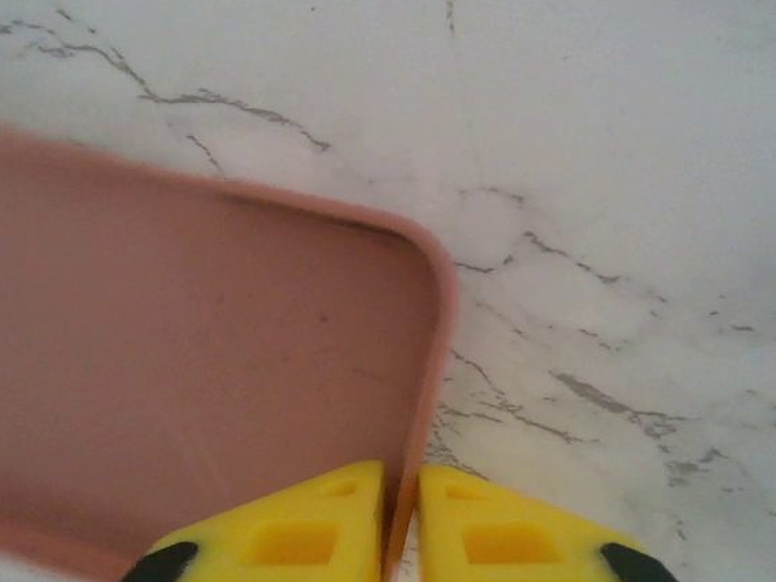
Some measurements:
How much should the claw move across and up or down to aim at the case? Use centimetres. The in-plane displacement between the gripper axis and the case amounts to 3.8 cm left and 1.8 cm up.
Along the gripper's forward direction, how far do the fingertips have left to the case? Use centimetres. The fingertips would come level with the case after a forward move of 1.3 cm.
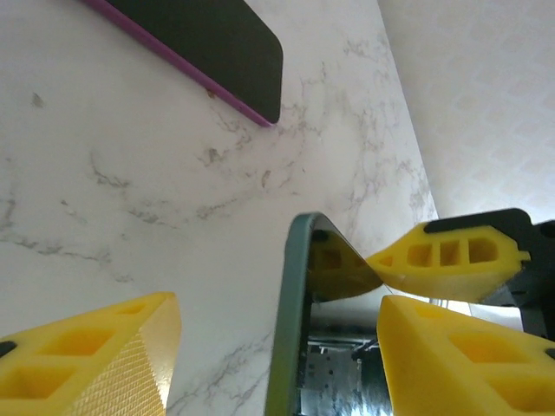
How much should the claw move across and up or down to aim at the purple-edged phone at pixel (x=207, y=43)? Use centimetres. The in-plane displacement between the gripper axis and the purple-edged phone at pixel (x=207, y=43) amounts to 4.0 cm left and 6.0 cm up.
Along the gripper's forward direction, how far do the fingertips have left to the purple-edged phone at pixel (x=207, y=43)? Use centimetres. The fingertips would come level with the purple-edged phone at pixel (x=207, y=43) after a forward move of 13.1 cm.
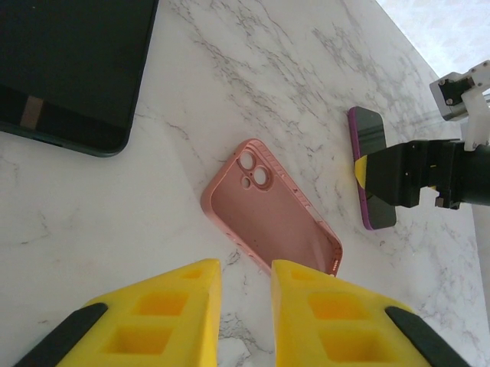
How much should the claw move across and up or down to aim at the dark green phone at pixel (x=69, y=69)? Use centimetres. The in-plane displacement between the gripper axis and the dark green phone at pixel (x=69, y=69) amounts to 9.4 cm left and 4.8 cm up.
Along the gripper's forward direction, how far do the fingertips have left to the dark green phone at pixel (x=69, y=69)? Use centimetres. The fingertips would come level with the dark green phone at pixel (x=69, y=69) after a forward move of 9.5 cm.
